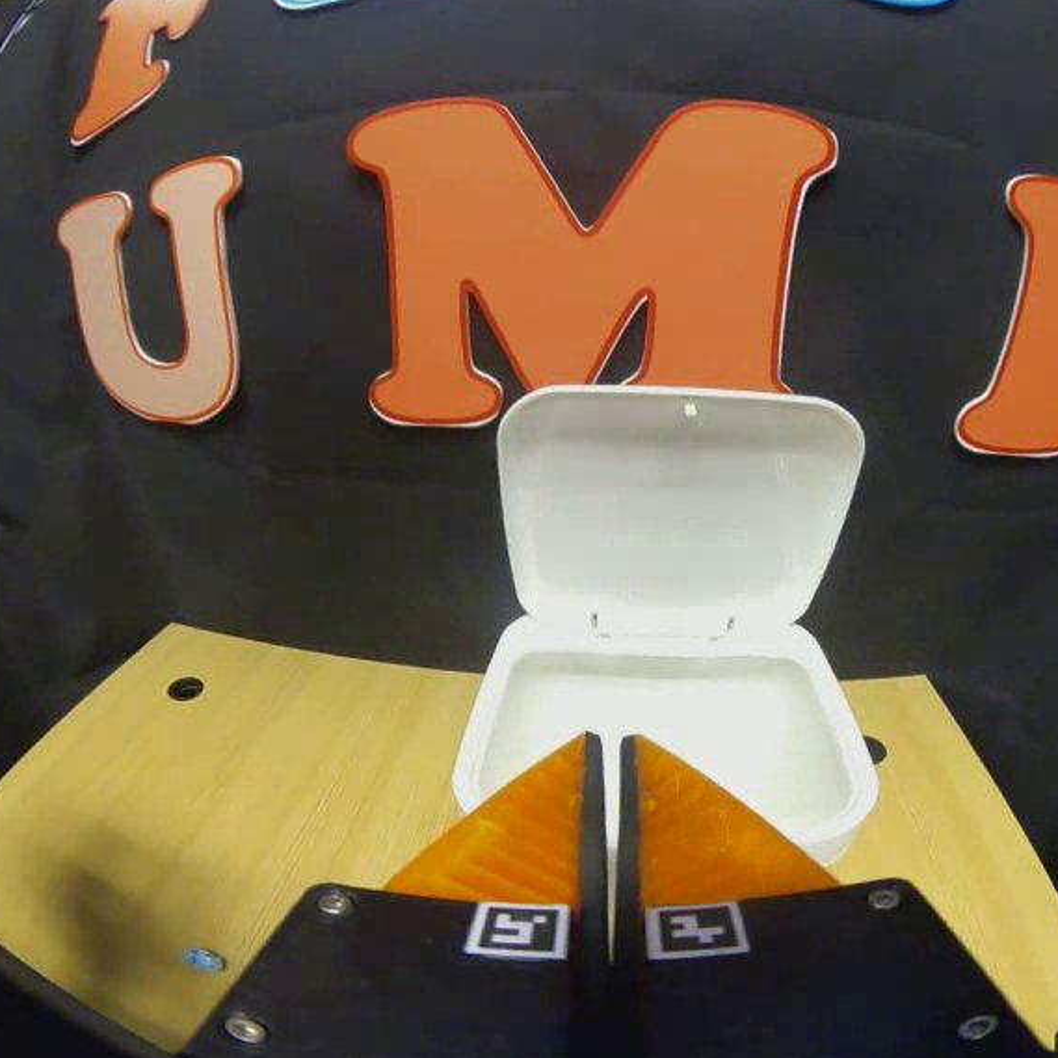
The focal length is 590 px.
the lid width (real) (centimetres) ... 20
